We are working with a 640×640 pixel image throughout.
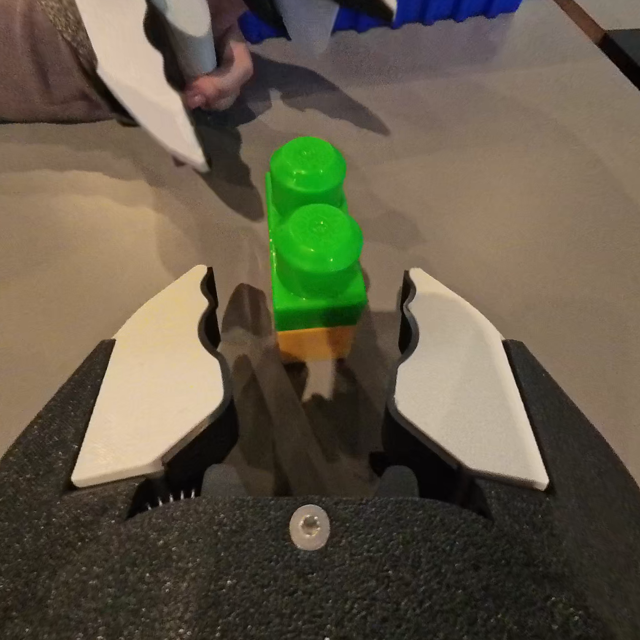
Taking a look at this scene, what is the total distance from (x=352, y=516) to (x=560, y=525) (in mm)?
33

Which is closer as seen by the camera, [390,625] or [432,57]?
[390,625]

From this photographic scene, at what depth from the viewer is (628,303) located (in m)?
0.18

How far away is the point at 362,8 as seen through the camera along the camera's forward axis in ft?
0.46

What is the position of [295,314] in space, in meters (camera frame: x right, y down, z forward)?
(-0.009, -0.003, 0.112)

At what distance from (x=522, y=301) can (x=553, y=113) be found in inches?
6.81

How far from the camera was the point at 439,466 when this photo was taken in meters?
0.07

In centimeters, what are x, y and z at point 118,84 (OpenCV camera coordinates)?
(-7.7, -9.0, 12.0)

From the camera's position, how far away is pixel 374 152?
0.22 m

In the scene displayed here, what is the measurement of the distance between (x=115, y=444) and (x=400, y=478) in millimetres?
52

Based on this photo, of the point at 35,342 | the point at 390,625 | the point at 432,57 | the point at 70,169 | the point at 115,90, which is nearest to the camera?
the point at 390,625

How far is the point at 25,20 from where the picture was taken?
0.18 m

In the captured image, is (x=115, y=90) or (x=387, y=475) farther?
(x=115, y=90)

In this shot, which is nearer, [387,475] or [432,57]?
[387,475]

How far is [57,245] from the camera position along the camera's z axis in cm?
18.3

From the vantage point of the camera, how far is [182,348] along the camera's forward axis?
85 millimetres

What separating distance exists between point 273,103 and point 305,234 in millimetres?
202

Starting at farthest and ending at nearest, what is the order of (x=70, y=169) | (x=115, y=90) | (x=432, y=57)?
(x=432, y=57) > (x=70, y=169) > (x=115, y=90)

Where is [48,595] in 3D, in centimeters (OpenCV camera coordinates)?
(-3.4, 3.4, 4.4)

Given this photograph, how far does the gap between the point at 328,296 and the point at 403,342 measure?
28mm

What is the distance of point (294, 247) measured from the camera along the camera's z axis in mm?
96

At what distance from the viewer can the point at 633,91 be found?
260 millimetres
